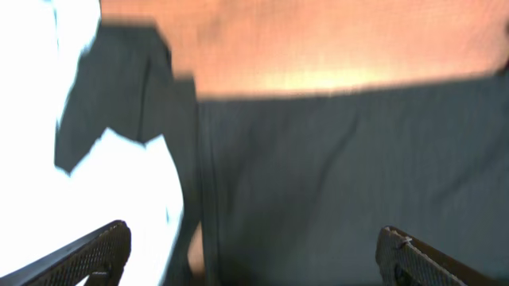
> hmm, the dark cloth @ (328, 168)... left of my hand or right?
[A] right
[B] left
A
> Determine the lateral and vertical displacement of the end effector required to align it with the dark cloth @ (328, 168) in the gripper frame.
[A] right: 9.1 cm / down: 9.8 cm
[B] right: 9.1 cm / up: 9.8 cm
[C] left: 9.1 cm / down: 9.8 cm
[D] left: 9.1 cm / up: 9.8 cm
A
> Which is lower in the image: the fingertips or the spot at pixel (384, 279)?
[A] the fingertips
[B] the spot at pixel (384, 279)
B
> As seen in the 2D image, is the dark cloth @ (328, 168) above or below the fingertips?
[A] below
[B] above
B
